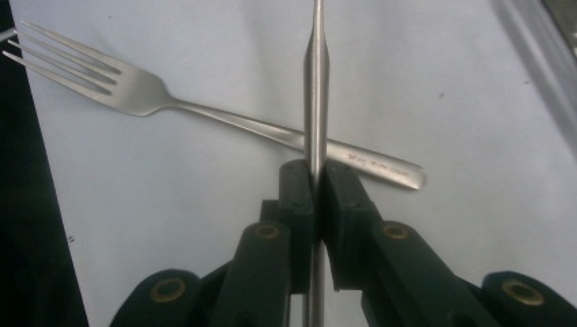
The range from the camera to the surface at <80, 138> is 14.5 centimeters.
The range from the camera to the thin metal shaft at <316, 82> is 8.8 centimeters.
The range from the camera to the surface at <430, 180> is 14.2 centimeters.
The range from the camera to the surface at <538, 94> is 14.9 centimeters.
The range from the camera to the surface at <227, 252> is 13.7 centimeters.
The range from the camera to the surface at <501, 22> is 15.5 centimeters.
